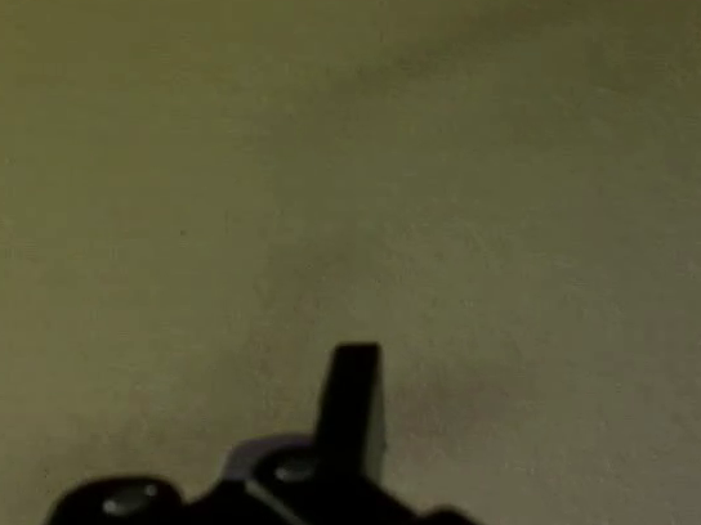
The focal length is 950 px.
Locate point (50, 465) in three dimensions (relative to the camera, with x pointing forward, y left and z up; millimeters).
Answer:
(490, 148, -102)

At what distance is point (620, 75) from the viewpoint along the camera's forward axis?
804mm

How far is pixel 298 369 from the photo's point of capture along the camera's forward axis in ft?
1.728

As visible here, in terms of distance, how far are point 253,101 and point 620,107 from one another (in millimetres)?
308

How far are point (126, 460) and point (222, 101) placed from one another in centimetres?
41.7

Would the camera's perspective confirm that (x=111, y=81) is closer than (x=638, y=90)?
No

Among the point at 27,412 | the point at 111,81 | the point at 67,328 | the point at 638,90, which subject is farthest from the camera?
the point at 111,81

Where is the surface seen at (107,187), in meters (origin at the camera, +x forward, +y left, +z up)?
(0.723, 0.175, 0.054)

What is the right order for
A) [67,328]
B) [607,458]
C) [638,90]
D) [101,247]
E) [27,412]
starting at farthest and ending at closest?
[638,90], [101,247], [67,328], [27,412], [607,458]

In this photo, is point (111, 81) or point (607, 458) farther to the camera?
point (111, 81)

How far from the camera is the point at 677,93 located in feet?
2.516

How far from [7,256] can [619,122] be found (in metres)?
0.455

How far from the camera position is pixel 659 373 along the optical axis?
49.2 centimetres

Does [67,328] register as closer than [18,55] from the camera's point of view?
Yes

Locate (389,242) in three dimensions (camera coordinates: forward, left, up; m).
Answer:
(0.622, -0.027, 0.013)

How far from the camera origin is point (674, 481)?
0.429 metres

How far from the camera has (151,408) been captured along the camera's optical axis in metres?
0.515

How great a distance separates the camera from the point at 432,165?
0.702 metres

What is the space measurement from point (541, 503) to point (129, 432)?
216 mm

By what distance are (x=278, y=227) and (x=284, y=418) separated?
0.189 meters

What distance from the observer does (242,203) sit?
2.238 feet

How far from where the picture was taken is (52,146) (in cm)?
78.9

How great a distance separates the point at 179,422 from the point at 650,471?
24.1 centimetres
